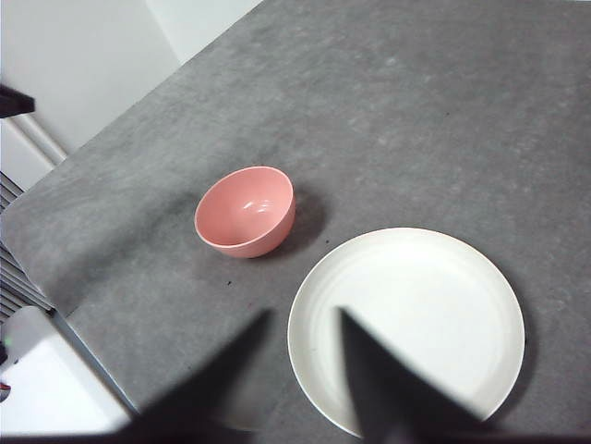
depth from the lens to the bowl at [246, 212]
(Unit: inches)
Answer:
20.9 in
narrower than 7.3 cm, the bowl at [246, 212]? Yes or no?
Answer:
no
